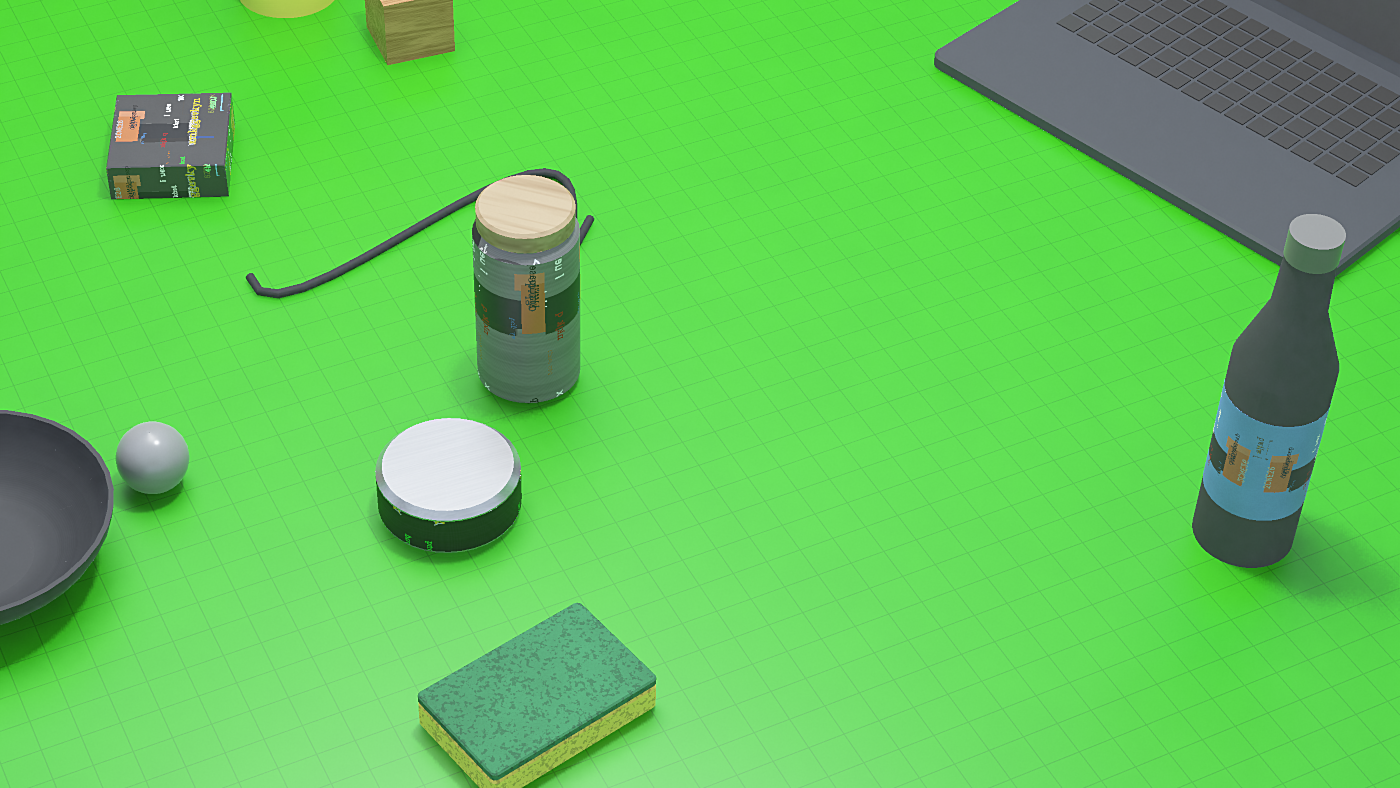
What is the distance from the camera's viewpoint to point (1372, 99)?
1.830 m

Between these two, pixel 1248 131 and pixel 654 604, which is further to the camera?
pixel 1248 131

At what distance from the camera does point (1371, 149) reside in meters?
1.787

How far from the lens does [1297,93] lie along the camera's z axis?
1.831m

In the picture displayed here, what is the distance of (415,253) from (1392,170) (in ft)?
2.205

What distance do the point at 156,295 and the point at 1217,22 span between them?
2.616 ft

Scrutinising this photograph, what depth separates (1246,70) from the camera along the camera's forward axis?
6.074 feet

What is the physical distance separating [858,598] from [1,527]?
0.500 meters

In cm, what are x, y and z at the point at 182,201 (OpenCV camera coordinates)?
(-34.8, -12.9, 172.7)

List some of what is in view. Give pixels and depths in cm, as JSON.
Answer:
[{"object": "jar", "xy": [527, 288], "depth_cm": 152.1}]

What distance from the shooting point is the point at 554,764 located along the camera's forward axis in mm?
1381

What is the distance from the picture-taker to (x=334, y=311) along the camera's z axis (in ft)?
5.413

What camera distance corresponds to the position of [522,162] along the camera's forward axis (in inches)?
69.61

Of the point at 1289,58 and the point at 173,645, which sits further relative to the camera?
the point at 1289,58

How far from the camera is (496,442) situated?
1516 millimetres

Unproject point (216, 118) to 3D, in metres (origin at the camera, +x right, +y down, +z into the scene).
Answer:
(-0.329, -0.188, 1.748)

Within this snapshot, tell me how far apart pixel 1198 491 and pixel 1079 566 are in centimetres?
10.2

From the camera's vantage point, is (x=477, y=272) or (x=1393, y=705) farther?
(x=477, y=272)
